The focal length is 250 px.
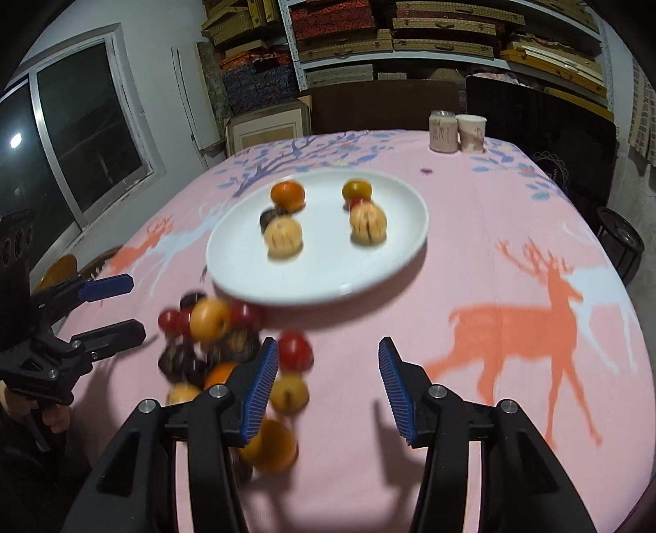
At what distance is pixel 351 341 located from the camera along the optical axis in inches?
7.80

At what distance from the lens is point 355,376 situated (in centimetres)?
17.7

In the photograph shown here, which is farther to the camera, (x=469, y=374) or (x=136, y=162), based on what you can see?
(x=136, y=162)

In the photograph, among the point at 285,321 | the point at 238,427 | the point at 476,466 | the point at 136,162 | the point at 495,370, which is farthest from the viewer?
the point at 136,162

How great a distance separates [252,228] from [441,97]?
127.9cm

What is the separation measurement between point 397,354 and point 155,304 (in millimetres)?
304

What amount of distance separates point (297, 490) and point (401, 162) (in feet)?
1.70

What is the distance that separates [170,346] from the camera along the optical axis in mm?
198

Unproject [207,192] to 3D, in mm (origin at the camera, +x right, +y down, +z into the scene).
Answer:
(-280, -200, 505)

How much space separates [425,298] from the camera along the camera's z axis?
0.704 feet

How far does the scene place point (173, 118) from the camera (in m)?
1.10

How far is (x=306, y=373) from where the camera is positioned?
0.18 meters

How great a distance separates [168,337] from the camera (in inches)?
9.04

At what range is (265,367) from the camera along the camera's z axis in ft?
0.32

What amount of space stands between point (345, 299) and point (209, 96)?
1852 millimetres

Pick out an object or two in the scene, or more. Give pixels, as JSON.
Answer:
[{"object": "white plate", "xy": [402, 254]}]

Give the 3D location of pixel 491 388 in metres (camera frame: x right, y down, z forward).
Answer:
(0.117, 0.079, 0.143)

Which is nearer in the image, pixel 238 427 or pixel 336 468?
pixel 238 427
